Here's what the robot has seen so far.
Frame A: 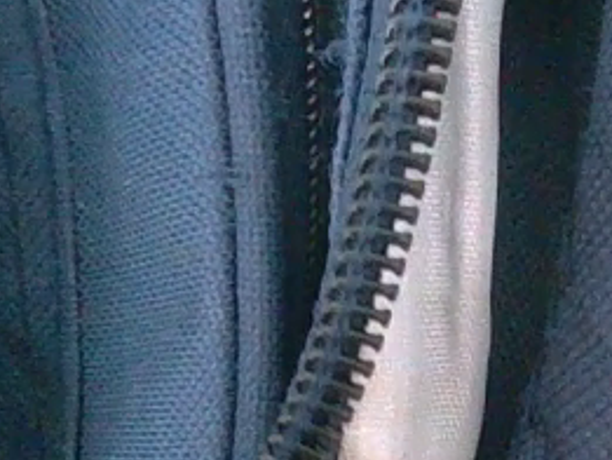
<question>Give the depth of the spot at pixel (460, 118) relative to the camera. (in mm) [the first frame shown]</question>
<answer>75</answer>
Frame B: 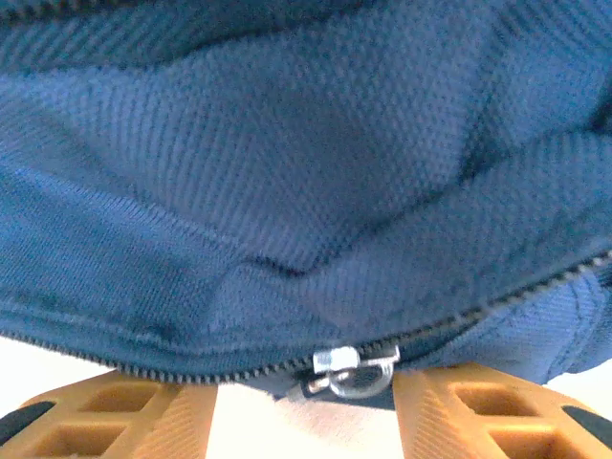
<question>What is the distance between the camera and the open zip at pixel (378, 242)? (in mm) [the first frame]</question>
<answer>73</answer>
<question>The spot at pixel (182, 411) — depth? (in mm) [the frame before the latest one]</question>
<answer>93</answer>
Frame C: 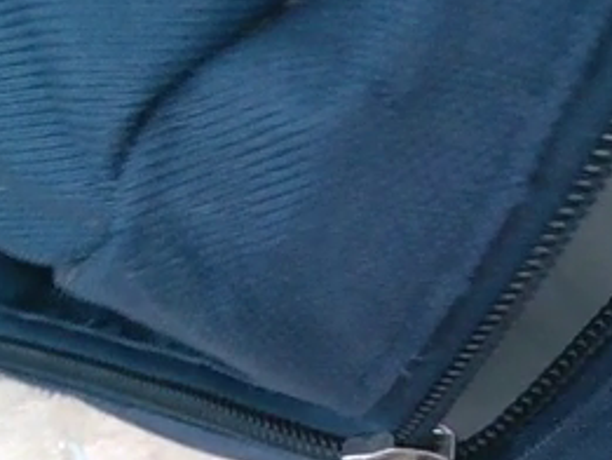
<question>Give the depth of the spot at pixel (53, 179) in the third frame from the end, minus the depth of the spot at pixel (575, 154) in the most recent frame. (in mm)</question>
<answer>22</answer>
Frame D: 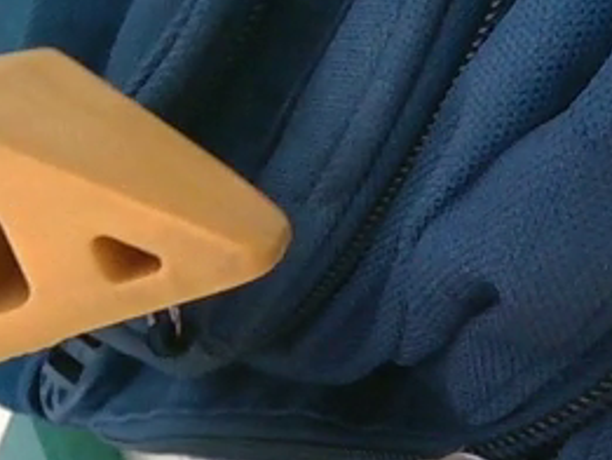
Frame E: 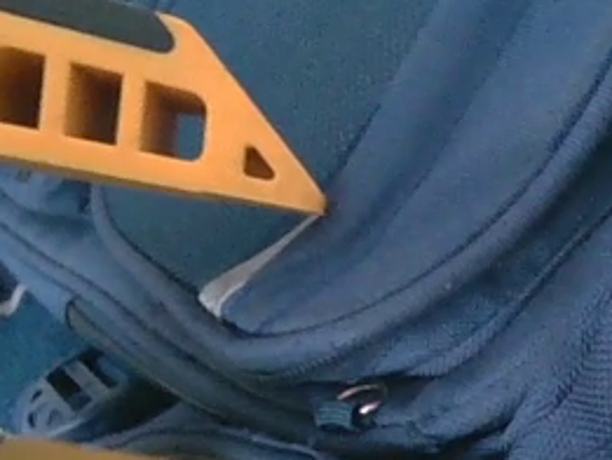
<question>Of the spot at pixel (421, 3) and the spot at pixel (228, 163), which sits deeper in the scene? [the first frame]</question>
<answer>spot at pixel (228, 163)</answer>
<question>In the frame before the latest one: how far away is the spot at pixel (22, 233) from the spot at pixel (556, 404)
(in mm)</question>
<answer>58</answer>
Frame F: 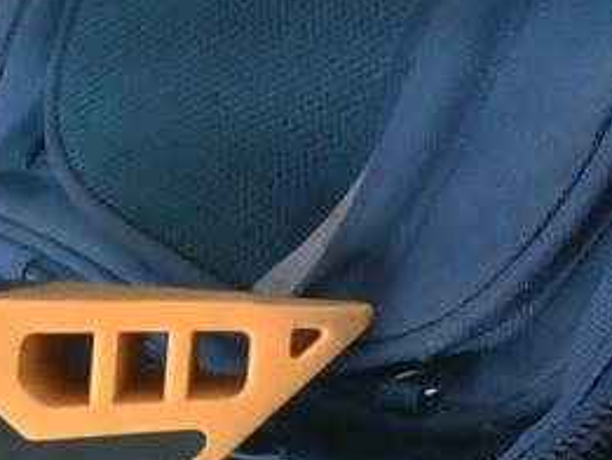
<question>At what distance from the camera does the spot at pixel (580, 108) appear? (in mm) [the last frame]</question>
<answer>136</answer>
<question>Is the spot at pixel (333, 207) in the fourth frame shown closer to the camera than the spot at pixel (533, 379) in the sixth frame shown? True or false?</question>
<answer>true</answer>
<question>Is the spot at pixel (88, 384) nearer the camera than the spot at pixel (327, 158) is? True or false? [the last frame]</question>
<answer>true</answer>
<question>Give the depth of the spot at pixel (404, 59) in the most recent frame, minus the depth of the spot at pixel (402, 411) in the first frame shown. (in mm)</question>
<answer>92</answer>
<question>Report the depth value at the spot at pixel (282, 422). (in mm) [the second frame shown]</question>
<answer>142</answer>
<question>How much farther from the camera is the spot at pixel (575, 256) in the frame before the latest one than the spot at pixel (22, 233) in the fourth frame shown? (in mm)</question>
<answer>47</answer>
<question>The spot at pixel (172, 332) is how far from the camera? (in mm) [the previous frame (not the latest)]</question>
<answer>175</answer>
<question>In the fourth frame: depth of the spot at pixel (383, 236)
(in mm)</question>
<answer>111</answer>
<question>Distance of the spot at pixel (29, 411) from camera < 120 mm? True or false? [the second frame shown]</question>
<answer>true</answer>
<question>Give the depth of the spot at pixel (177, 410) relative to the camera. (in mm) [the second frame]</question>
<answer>68</answer>
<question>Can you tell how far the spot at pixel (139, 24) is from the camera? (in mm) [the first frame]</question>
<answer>95</answer>
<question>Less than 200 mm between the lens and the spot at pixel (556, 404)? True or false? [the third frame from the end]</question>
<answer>true</answer>
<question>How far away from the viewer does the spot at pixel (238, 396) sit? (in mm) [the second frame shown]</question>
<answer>144</answer>
